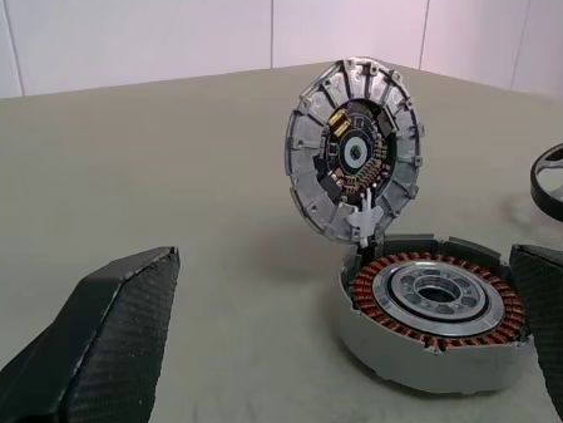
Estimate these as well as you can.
[request] Could you estimate how far the spot at (351, 309) is from the camera?
[reply] 7.4 in
[request] how far away is the spot at (329, 232) from the camera in this shot
[reply] 8.5 in
[request] Does the camera see the spot at (413, 242) at a greater distance than the spot at (282, 375)?
[reply] yes
[request] What's the 3D distance the spot at (413, 242) to the spot at (386, 276)?
[reply] 1.2 in
